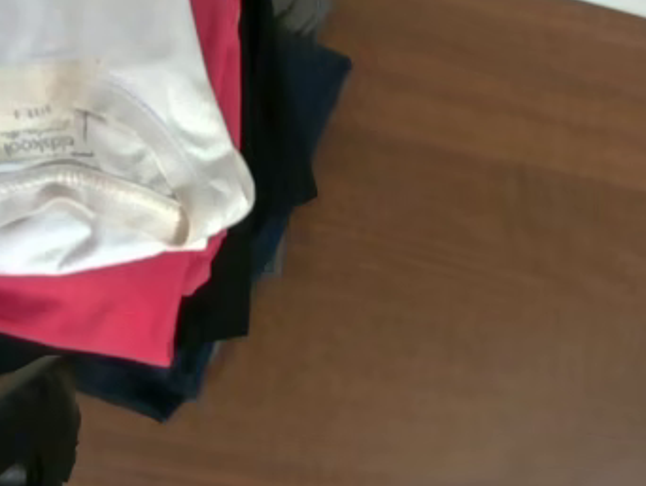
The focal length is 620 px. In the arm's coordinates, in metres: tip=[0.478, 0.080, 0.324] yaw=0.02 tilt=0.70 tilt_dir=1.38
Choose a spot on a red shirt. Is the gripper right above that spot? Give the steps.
Red shirt: at (59, 303)
Where the gripper would land: (294, 328)
Offset right in the image ≈ -0.127 m
Offset up in the image ≈ 0.014 m
Image right, in the arm's axes = (cos(yaw), sin(yaw)) = (cos(0.02), sin(0.02)) = (1.000, 0.020)
Image up, in the arm's axes = (-sin(yaw), cos(yaw)) = (-0.020, 1.000)
Move = offset right × image right + offset up × image up = -0.127 × (1.000, 0.020) + 0.014 × (-0.020, 1.000) = (-0.127, 0.011) m
New position = tip + move = (0.478, 0.080) + (-0.127, 0.011) = (0.351, 0.091) m
Length of the move = √((-0.127)² + 0.011²) = 0.127 m
Lined up (within 0.02 m)? 0.127 ≥ 0.02, so no
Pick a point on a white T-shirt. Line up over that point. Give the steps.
White T-shirt: at (21, 55)
Where the gripper would land: (294, 328)
Offset right in the image ≈ -0.144 m
Offset up in the image ≈ 0.134 m
Image right, in the arm's axes = (cos(yaw), sin(yaw)) = (cos(0.02), sin(0.02)) = (1.000, 0.020)
Image up, in the arm's axes = (-sin(yaw), cos(yaw)) = (-0.020, 1.000)
Move = offset right × image right + offset up × image up = -0.144 × (1.000, 0.020) + 0.134 × (-0.020, 1.000) = (-0.147, 0.131) m
New position = tip + move = (0.478, 0.080) + (-0.147, 0.131) = (0.331, 0.211) m
Length of the move = √((-0.147)² + 0.131²) = 0.197 m
Already lined up (within 0.02 m)? 0.197 ≥ 0.02, so no
